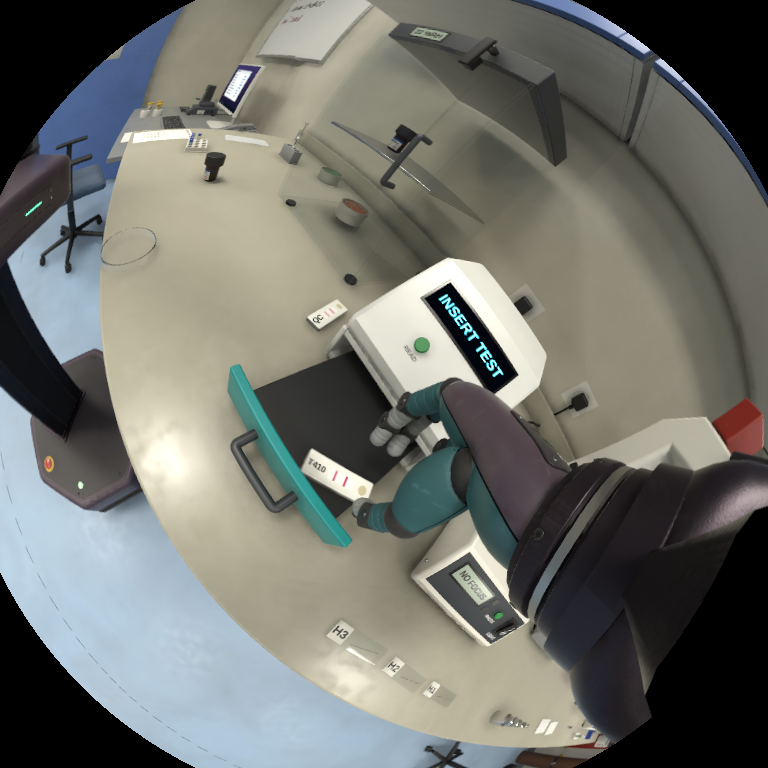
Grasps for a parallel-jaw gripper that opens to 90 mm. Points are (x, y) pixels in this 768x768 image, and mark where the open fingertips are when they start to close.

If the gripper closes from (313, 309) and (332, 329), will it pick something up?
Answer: Yes

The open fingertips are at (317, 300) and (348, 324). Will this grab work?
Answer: Yes

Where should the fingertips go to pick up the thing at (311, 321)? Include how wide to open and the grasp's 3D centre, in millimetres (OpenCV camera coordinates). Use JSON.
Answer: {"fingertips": [[316, 305], [338, 327]], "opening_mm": 46, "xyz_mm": [-80, -95, 347]}

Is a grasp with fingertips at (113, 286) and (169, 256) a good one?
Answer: No

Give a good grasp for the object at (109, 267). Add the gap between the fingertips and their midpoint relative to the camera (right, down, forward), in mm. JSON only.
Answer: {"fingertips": [[103, 275], [160, 250]], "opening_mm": 90, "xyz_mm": [-324, -158, 191]}

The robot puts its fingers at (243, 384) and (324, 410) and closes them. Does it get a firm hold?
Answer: No

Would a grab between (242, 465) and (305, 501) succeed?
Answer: No

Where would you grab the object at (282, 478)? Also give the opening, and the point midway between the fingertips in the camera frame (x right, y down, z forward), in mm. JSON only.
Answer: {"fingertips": [[219, 456], [312, 483]], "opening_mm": 84, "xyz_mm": [-97, 73, 191]}

